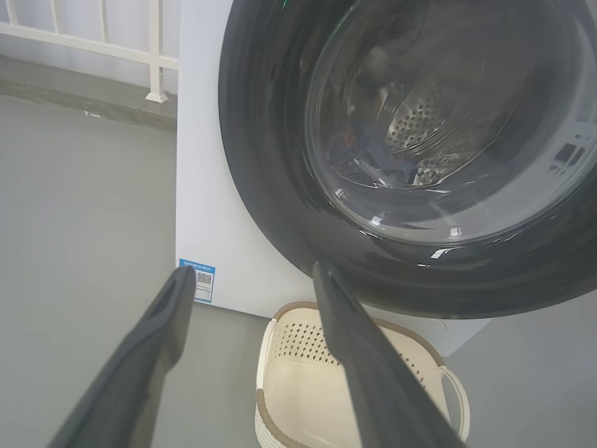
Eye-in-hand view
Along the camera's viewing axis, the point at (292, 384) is 54.1 centimeters out.
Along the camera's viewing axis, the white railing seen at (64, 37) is 103.4 centimeters out.
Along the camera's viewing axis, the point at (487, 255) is 43.5 centimeters out.
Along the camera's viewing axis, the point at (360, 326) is 7.6 centimeters out.
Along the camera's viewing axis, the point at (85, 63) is 114.8 centimeters out.
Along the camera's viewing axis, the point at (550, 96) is 37.1 centimeters out.
